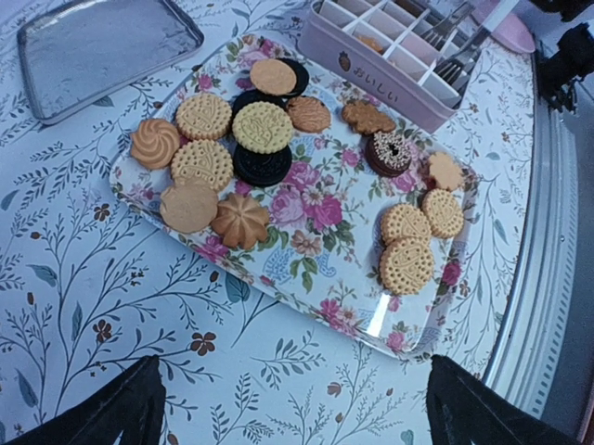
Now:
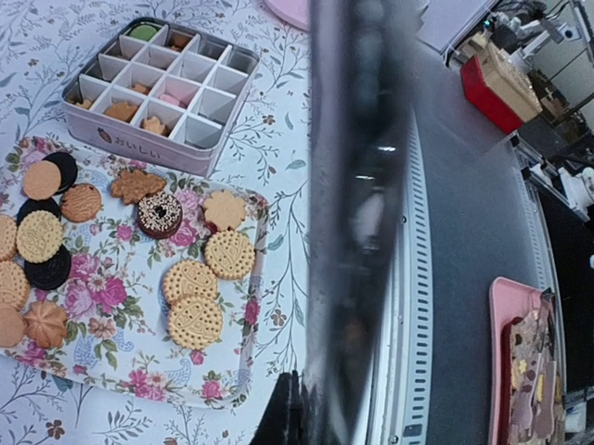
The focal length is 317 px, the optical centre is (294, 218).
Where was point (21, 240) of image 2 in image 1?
[241, 124]
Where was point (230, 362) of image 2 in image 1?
[419, 318]
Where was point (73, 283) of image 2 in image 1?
[286, 188]
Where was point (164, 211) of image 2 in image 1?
[396, 151]
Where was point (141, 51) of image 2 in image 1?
[382, 3]
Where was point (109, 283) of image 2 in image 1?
[326, 200]
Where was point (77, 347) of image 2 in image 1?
[271, 256]
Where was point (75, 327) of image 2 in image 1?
[276, 234]
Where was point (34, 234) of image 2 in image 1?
[260, 122]
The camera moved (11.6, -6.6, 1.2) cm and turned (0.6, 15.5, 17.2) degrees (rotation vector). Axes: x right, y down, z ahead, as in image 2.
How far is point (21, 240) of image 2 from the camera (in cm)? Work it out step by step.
In image 1: (241, 124)
Lens distortion: too large to triangulate
Estimated depth ~ 20.5 cm
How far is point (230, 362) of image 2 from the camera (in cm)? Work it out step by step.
In image 1: (419, 318)
Lens distortion: too large to triangulate
Estimated depth ~ 25.8 cm
